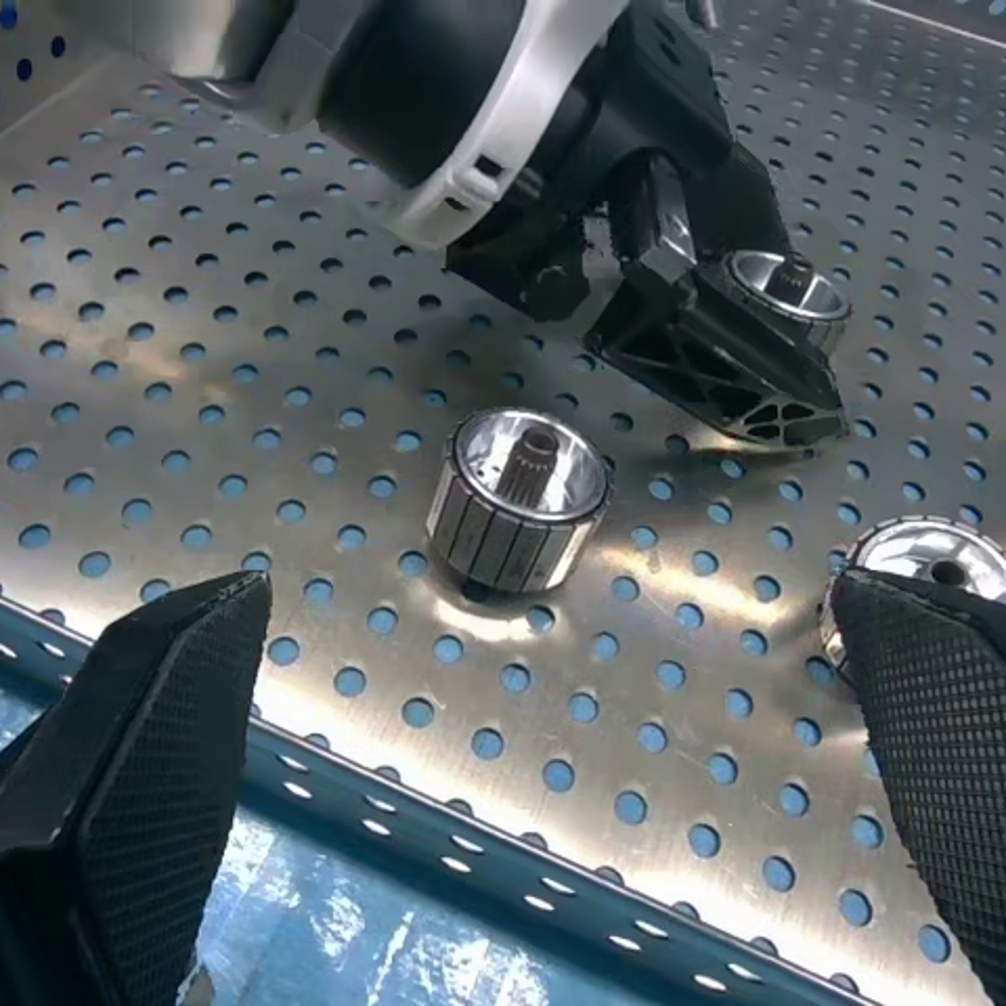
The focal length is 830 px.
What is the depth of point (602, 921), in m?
0.148
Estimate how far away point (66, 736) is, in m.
0.065
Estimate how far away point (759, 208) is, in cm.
20.6
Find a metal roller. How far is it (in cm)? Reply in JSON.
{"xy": [525, 487], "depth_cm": 16.5}
